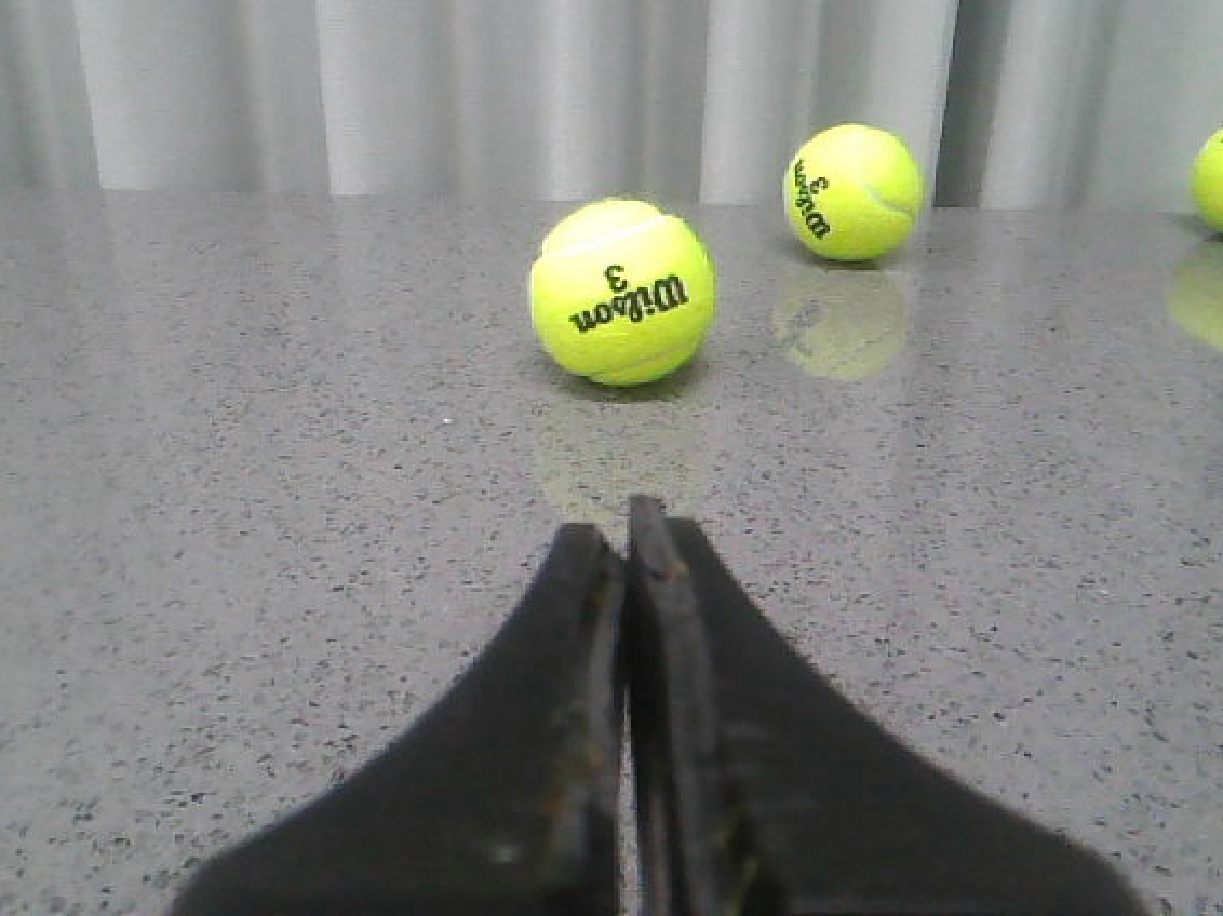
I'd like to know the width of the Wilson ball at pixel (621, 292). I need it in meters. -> 0.068 metres wide.
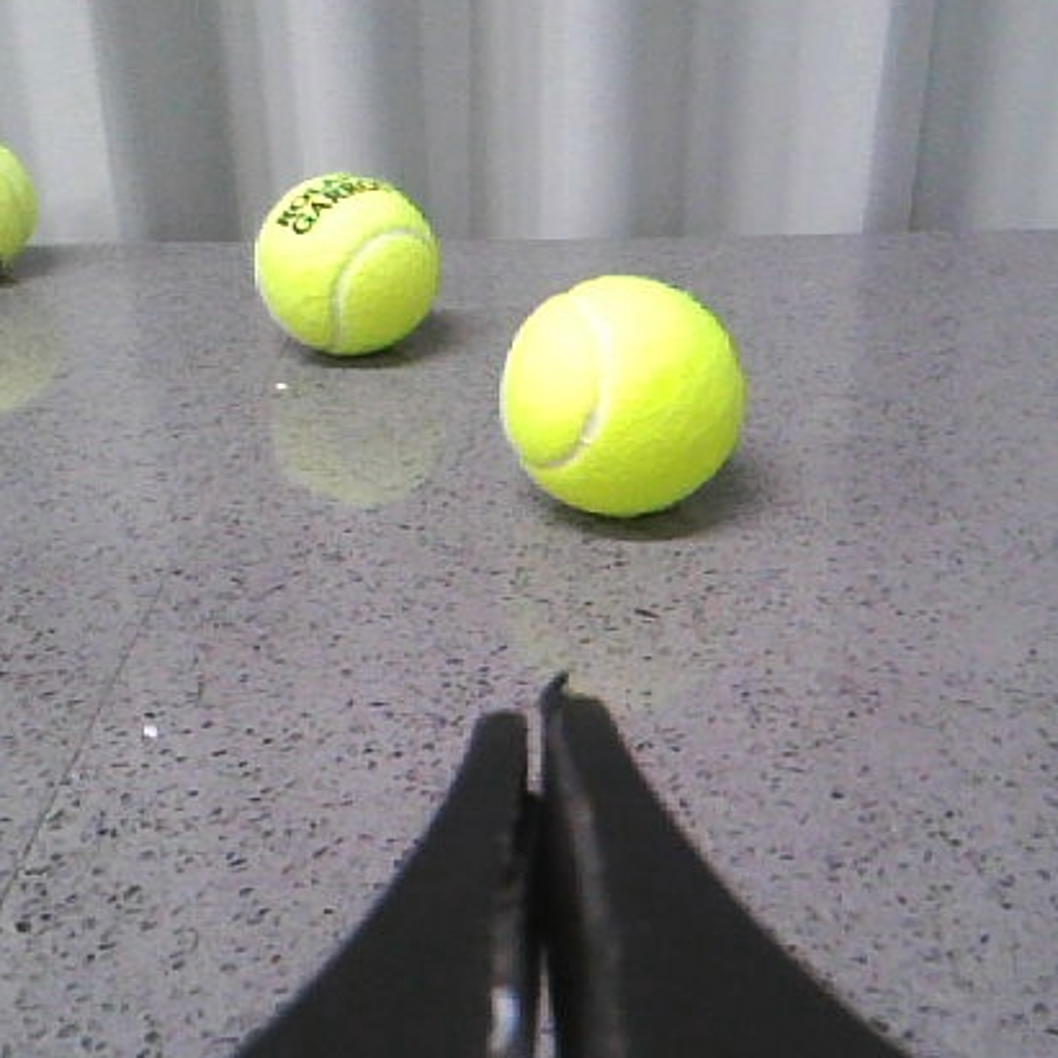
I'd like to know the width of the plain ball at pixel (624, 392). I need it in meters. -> 0.066 metres wide.
